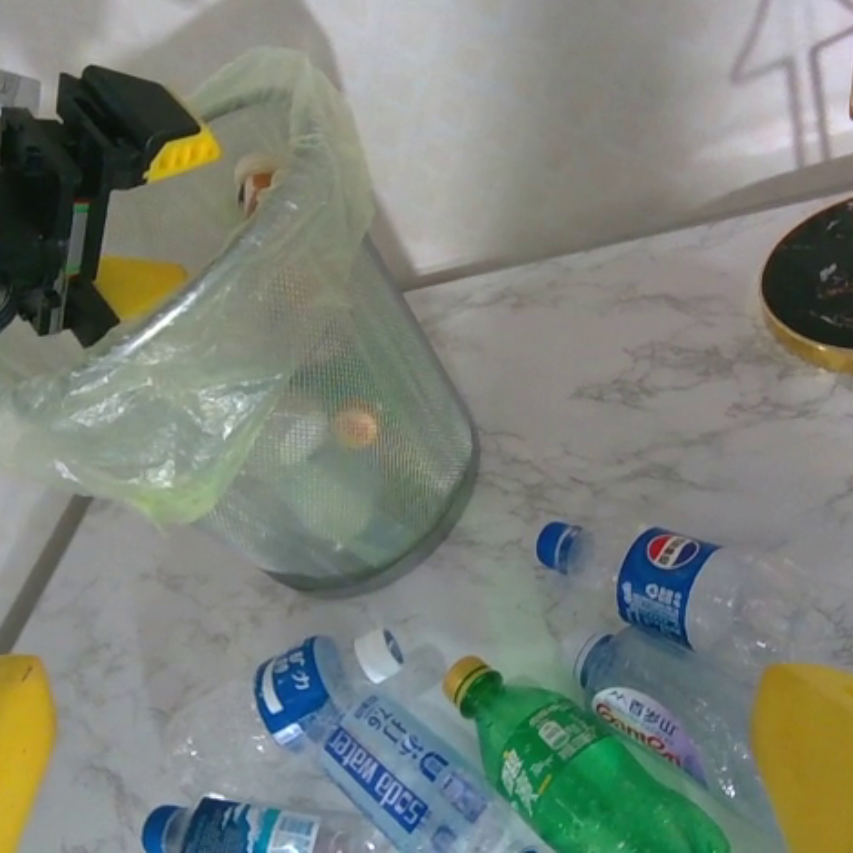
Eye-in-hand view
Input: Advancing 59 cm: do the gripper fingertips pass the blue Pepsi label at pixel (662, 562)? (Y/N)
Output: Y
Input: To bring the green bottle over to the blue Pepsi label, does the robot need to move it down or up in the image?
Output: up
Input: To avoid a collision with the blue Pepsi label, should the gripper sidestep left or right?
Output: left
Input: Which side of the jaws is the green bottle on in the picture, left or right?
Output: right
